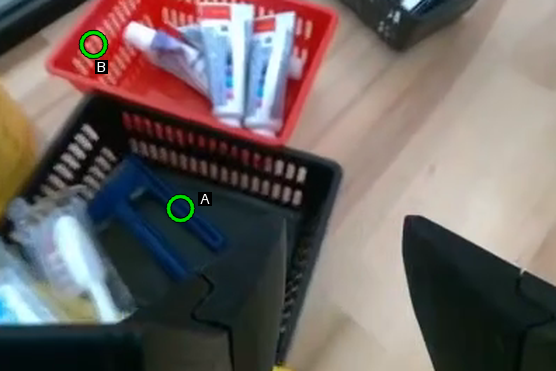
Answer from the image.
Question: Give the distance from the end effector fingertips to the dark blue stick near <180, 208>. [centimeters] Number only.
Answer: 19.1

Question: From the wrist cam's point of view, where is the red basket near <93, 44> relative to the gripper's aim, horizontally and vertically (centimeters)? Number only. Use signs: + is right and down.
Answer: -15.0, -2.6

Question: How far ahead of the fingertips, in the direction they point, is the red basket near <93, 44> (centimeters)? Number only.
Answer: 20.8

